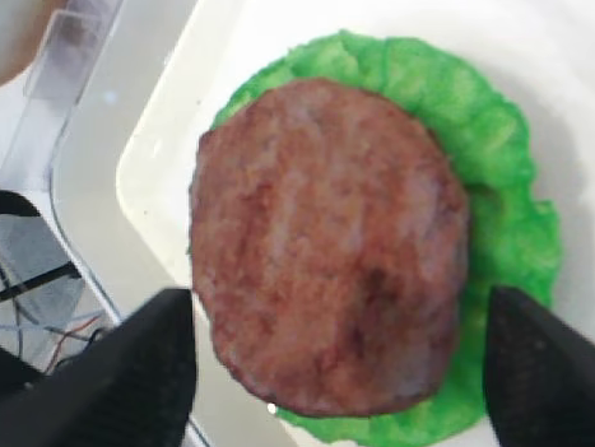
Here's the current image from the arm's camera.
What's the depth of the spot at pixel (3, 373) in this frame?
~442mm.
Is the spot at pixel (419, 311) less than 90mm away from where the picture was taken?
No.
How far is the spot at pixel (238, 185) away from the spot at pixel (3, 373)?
~356mm.
